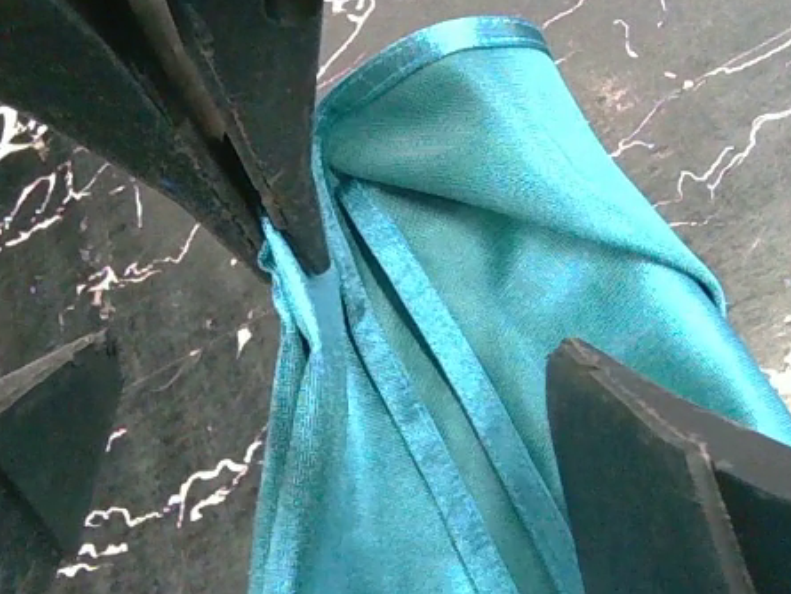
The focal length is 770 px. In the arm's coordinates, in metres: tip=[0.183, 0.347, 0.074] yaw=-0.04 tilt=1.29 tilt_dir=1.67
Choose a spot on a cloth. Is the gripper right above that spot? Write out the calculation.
Cloth: pixel (505, 251)
Spot straight below the gripper: (327, 351)
Error right in the picture ≈ 0.027 m
Error up in the picture ≈ 0.032 m
Picture right, in the arm's axes = (cos(yaw), sin(yaw)) = (cos(-0.04), sin(-0.04)) = (0.999, -0.040)
Picture up, in the arm's axes = (-sin(yaw), cos(yaw)) = (0.040, 0.999)
Move = error right × picture right + error up × picture up = 0.027 × (0.999, -0.040) + 0.032 × (0.040, 0.999) = (0.028, 0.031) m
Target = tip + move = (0.183, 0.347) + (0.028, 0.031) = (0.211, 0.378) m
Length of the move = √(0.028² + 0.031²) = 0.042 m
Lined up (within 0.02 m)? 0.042 ≥ 0.02, so no
